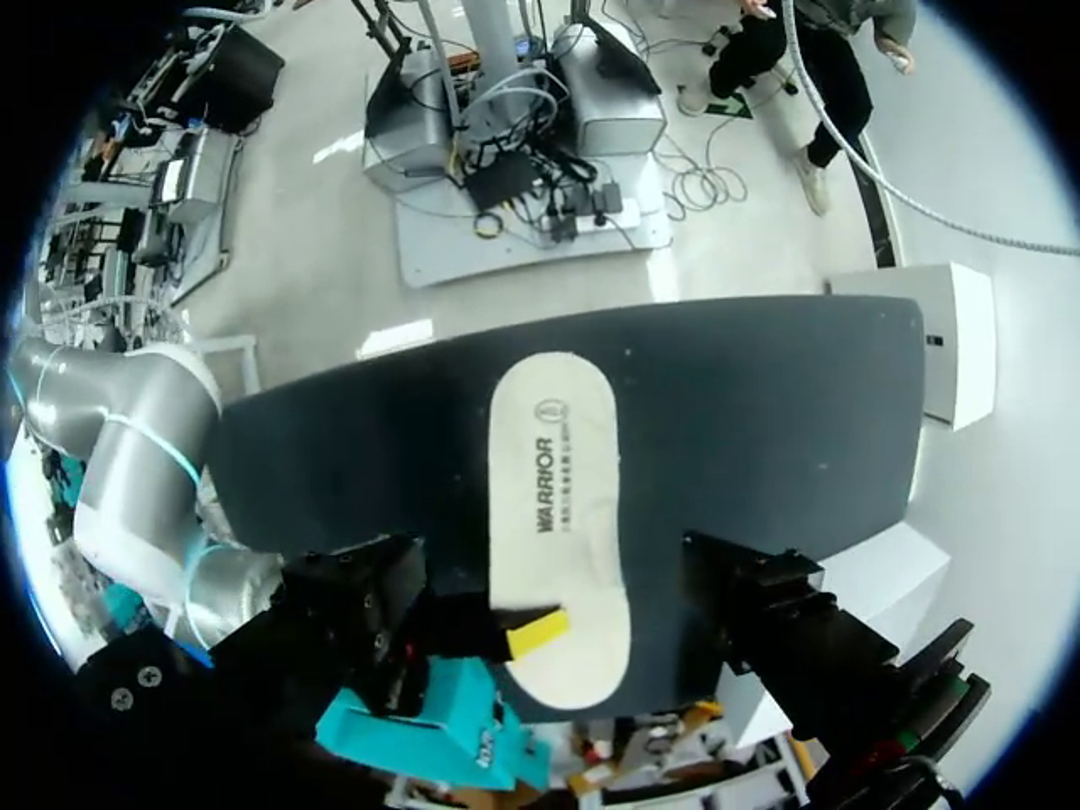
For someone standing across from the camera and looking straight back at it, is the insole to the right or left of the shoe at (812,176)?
right
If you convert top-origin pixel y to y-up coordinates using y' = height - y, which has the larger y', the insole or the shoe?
the shoe
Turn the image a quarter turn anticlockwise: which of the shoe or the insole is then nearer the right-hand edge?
the insole
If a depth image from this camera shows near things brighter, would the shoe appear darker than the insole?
yes
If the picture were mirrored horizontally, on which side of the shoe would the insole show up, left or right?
right
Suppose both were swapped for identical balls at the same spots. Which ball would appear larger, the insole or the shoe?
the insole
